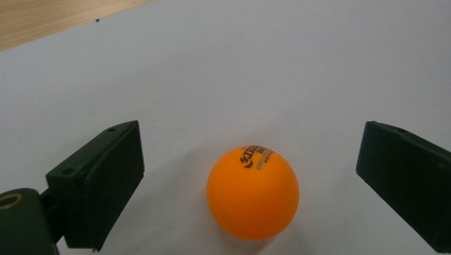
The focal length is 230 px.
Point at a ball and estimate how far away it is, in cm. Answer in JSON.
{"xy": [253, 192], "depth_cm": 8.7}
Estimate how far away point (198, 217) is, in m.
0.114
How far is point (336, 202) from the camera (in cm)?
12.5
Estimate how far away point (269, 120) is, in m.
0.145
